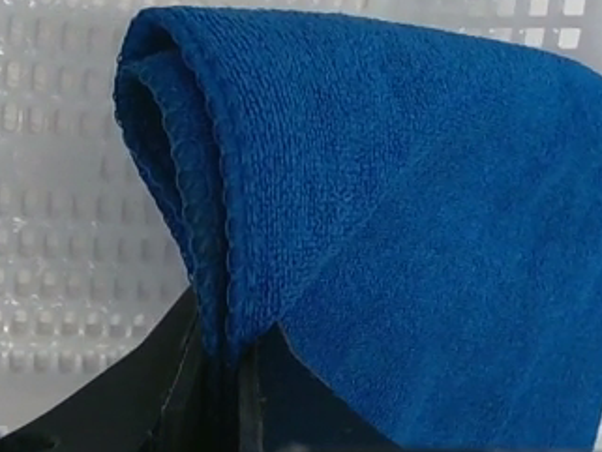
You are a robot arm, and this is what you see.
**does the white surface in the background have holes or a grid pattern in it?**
Yes, it has rows of small rectangular openings.

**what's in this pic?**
A folded blue cloth at the dark gripper fingers, over a white plastic surface with a grid of openings.

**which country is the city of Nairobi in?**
Kenya

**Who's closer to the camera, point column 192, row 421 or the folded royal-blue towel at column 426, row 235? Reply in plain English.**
Point column 192, row 421.

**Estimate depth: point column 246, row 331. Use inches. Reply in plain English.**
Approximately 4.5 inches.

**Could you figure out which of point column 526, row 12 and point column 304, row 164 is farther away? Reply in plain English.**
I think point column 526, row 12.

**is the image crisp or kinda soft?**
A bit soft

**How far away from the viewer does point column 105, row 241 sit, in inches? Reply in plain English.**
Point column 105, row 241 sits about 11.4 inches away.

